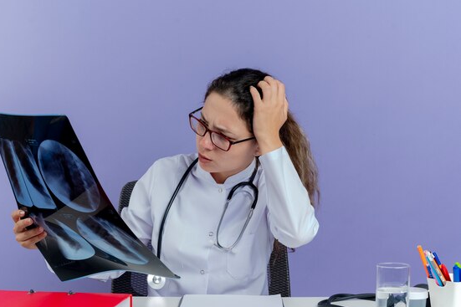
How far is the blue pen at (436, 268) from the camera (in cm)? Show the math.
Edge pixels: (426, 250), (442, 286)
True span parallel to the image plane ~ 7.7 cm
Apparent span = sqrt((442 - 426)**2 + (286 - 250)**2) = 39 px
Focal length ~ 660 px
Distance = focal length * true span / apparent span = 660 * 7.7 / 39 = 130.3 cm
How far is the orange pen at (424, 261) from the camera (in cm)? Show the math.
Edge pixels: (418, 244), (430, 277)
True span parallel to the image plane ~ 7.0 cm
Apparent span = sqrt((430 - 418)**2 + (277 - 244)**2) = 35 px
Distance = focal length * true span / apparent span = 660 * 7.0 / 35 = 132.0 cm
